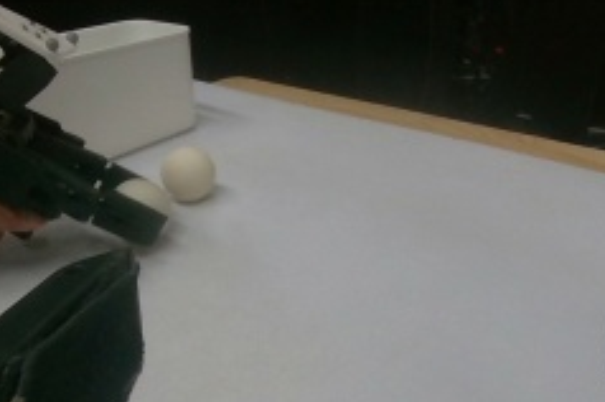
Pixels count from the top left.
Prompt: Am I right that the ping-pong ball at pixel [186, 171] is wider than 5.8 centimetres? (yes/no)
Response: no

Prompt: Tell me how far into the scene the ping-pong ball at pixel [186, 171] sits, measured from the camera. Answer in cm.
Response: 39.7 centimetres

